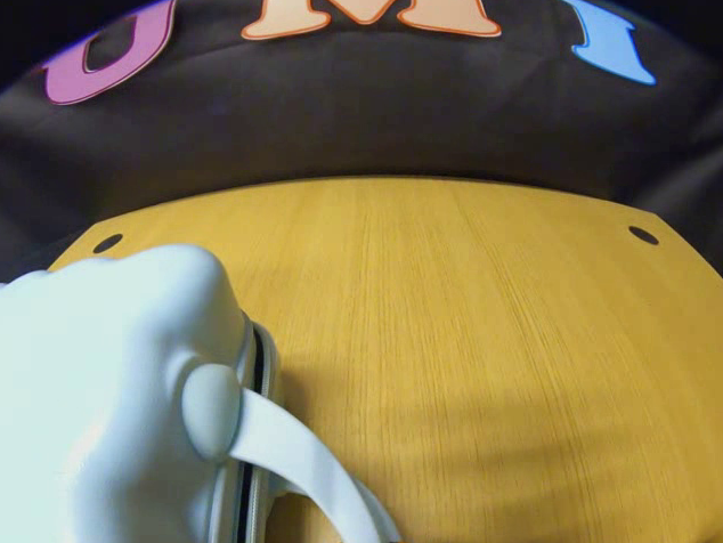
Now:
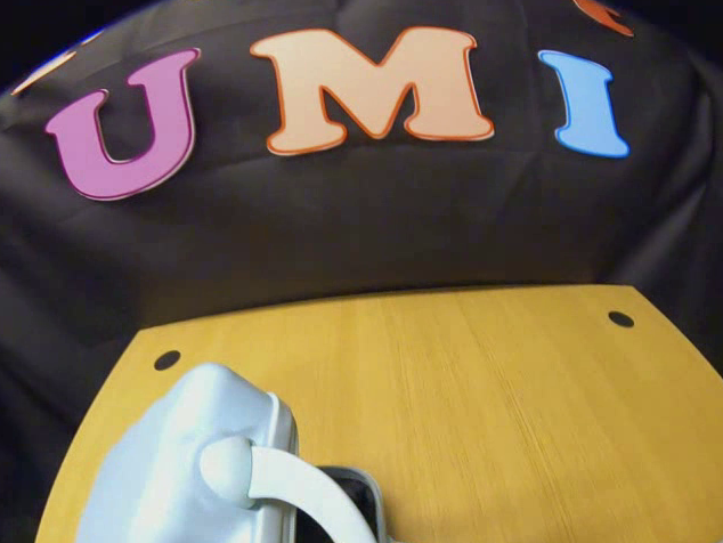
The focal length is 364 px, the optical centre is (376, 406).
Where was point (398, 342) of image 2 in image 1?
[368, 225]
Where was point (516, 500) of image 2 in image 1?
[502, 416]
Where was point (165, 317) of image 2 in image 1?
[121, 208]
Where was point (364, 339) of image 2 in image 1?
[327, 221]
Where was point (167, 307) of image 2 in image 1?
[123, 198]
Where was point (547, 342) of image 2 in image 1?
[556, 243]
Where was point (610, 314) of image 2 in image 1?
[631, 228]
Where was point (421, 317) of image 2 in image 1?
[402, 205]
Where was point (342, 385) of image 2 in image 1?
[288, 264]
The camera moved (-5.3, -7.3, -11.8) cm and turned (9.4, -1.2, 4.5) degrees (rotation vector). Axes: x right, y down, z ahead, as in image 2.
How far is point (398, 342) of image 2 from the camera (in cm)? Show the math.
Same point in image 1: (368, 225)
Lens distortion: too large to triangulate
Estimated depth ≈ 56.0 cm
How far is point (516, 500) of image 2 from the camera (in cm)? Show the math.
Same point in image 1: (502, 416)
Lens distortion: too large to triangulate
Estimated depth ≈ 36.1 cm
